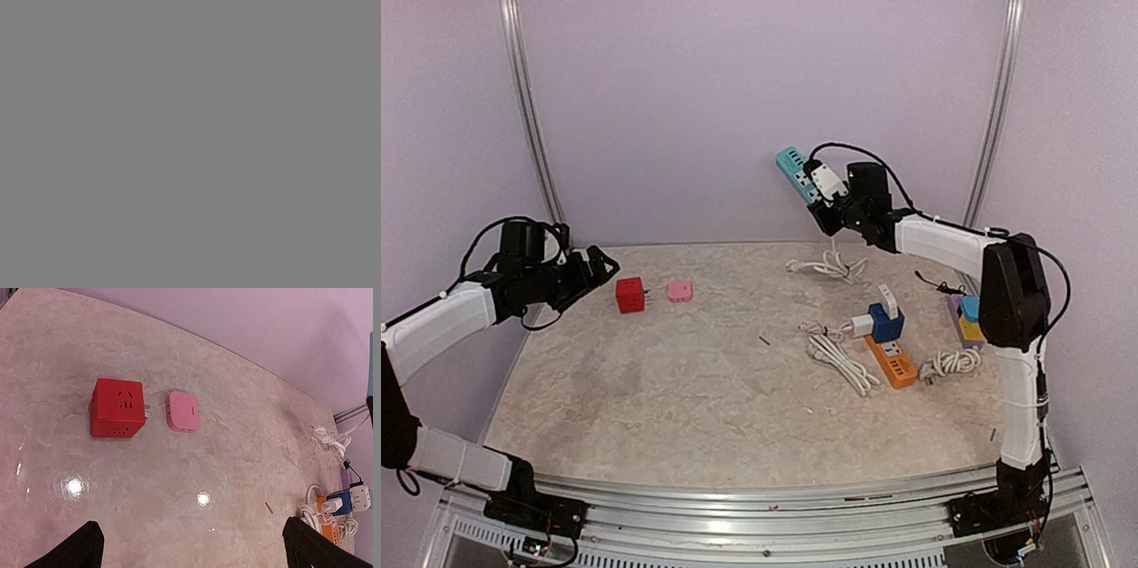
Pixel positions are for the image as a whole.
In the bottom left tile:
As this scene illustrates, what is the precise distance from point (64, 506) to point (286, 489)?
435mm

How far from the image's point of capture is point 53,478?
0.230m

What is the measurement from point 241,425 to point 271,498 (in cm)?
16.5

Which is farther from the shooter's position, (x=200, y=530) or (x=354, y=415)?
(x=354, y=415)

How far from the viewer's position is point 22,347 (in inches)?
10.07

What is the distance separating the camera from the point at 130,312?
0.391 meters

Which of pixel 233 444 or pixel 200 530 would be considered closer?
pixel 200 530

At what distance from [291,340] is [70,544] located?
1.862 ft

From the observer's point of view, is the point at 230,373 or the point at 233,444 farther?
the point at 230,373

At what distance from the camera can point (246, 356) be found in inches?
21.11

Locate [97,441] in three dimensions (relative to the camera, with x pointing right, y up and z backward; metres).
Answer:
(-0.120, -0.018, -0.278)

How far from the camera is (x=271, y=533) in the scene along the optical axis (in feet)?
1.234

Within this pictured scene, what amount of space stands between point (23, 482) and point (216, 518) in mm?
283

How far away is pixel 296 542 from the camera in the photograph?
0.079 meters

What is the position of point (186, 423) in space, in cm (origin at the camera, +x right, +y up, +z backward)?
(0.0, 0.6, -34.6)

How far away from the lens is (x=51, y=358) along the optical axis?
0.913 feet

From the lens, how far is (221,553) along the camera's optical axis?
0.309 meters
